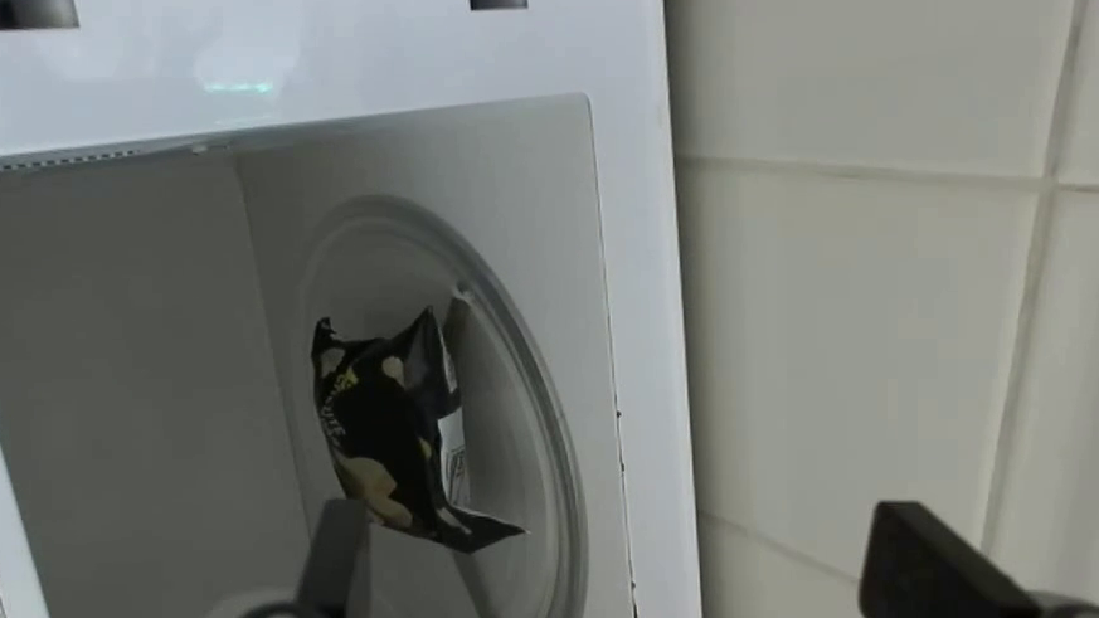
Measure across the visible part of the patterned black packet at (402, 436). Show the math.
Physical span ≈ 11.3 cm
Opposite edges: (362, 338), (448, 546)
Apparent span = √((448 - 362)² + (546 - 338)²) = 225 px
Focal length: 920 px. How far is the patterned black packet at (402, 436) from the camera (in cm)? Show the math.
Distance from the camera = focal length × physical span / apparent span = 920 × 11.3 / 225 = 46.2 cm
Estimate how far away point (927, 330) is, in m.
0.31
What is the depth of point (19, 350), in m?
0.57
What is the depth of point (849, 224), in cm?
32.6
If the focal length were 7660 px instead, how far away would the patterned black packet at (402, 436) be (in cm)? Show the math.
Distance from the camera = focal length × physical span / apparent span = 7660 × 11.3 / 225 = 384.7 cm
